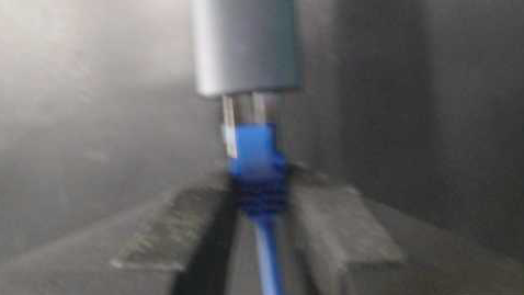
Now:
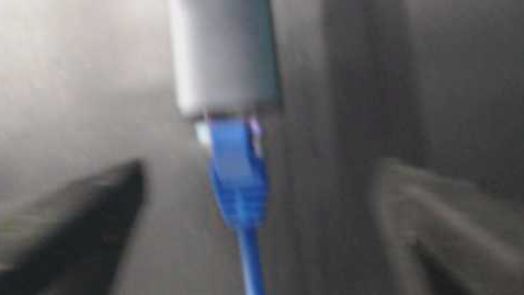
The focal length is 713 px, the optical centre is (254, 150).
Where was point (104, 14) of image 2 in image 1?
[125, 2]
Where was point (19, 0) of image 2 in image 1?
out of view
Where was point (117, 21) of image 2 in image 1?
[139, 9]
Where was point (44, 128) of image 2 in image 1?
[64, 122]
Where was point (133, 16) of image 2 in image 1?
[155, 5]
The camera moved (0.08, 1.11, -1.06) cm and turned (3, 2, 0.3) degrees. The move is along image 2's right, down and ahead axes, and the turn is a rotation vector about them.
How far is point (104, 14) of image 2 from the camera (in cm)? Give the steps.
In image 1: (125, 2)
Lens distortion: small
Corrected for the turn = (125, 2) rotated by (-3, -2, -0.3) degrees = (100, 40)
Parallax in y = 40 - 14 = 26 px
Pixels from centre = 40 - 150 = -110 px
Depth = (focal length * move down - pixels from centre * move ahead) / parallax = (713 * 1.11 - (-110) * (-1.06)) / 26 = (791.43 - 116.6) / 26 = 674.83 / 26 = 26.0 cm
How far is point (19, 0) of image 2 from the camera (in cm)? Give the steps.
In image 1: out of view, so can't triangulate
Depth ≈ 25.8 cm
